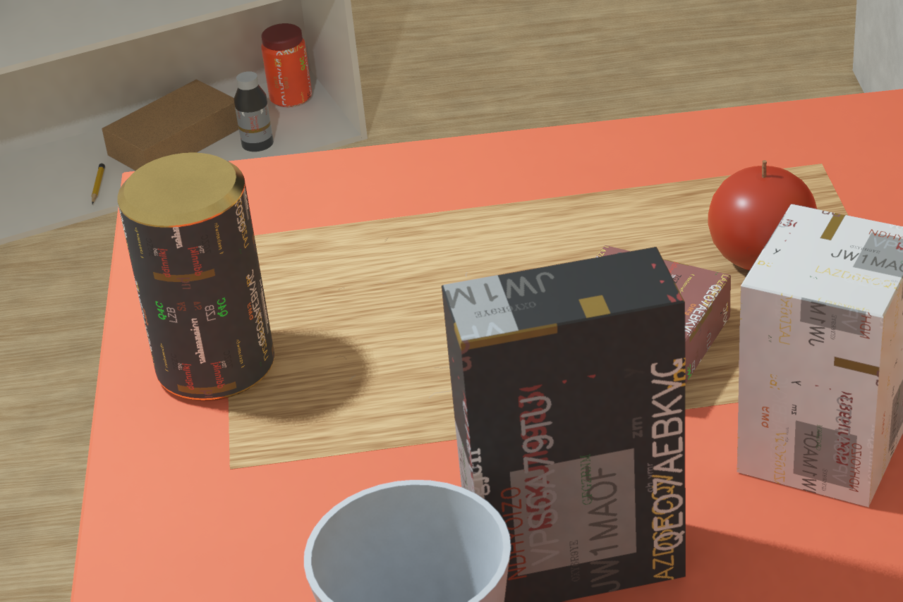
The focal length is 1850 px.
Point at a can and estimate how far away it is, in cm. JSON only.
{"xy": [197, 275], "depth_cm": 94.7}
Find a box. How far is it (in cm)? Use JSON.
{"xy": [575, 419], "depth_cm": 79.7}
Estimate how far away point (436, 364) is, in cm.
101.1
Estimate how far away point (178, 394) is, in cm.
99.9
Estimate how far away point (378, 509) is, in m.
0.806
